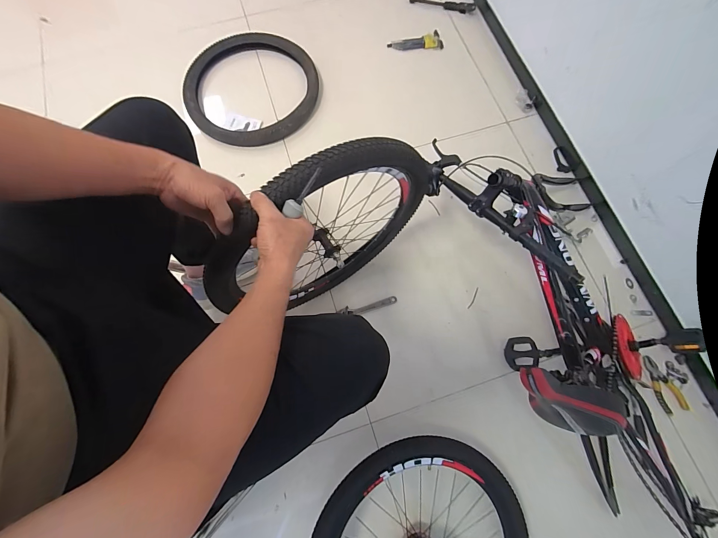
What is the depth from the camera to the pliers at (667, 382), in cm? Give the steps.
Opposite edges: (648, 356), (681, 409)
True size parallel to the image plane ≈ 17.1 cm
Size in the image = √((681 - 648)² + (409 - 356)²) = 62 px
Focal length ≈ 300 px
Depth = focal length · true size / size in the image = 300 · 17.1 / 62 = 82.7 cm
